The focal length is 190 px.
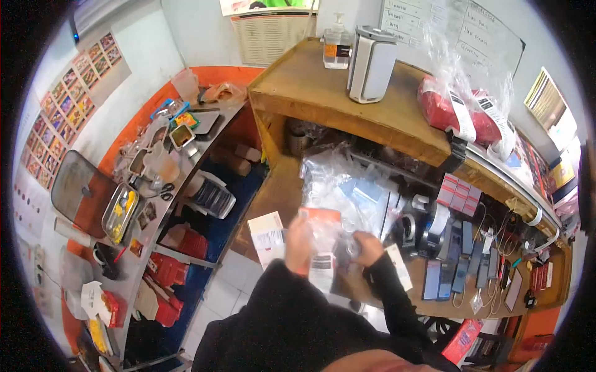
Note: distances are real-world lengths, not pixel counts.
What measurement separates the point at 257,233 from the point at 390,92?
23.19 inches

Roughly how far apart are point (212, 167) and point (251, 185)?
45.9cm

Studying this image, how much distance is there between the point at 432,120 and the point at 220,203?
1304mm

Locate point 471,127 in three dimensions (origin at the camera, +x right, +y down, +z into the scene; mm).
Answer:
(386, -138, 291)

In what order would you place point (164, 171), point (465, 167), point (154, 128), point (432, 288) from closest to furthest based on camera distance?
point (465, 167) < point (432, 288) < point (164, 171) < point (154, 128)

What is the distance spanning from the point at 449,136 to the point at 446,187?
0.382m

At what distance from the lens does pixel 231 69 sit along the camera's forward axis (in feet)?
3.972

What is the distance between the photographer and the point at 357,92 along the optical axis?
0.366 meters

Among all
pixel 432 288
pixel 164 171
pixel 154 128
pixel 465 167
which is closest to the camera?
pixel 465 167

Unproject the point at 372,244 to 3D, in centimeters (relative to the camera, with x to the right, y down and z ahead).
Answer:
(15.7, 13.2, 40.3)

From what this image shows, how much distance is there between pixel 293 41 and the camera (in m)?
0.668

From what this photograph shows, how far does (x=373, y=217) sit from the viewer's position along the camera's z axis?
65.2 cm

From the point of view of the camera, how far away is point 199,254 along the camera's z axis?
1.202 m

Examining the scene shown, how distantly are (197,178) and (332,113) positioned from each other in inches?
51.11

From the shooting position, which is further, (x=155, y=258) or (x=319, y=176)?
(x=155, y=258)

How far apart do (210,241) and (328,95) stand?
51.91 inches

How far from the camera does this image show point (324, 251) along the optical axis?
0.419m

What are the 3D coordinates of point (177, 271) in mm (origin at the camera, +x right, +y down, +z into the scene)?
(-1011, 677, 1162)

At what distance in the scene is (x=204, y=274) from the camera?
3.956ft

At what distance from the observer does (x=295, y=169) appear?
31.91 inches

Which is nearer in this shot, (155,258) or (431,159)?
(431,159)

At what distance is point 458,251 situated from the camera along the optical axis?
601mm

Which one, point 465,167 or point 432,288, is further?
point 432,288
